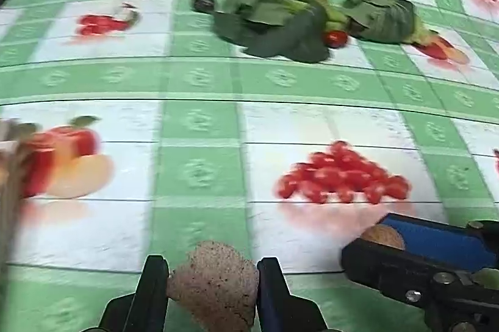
* **the rough beige-brown fruit chunk at (216, 283) width across:** 3.0 cm.
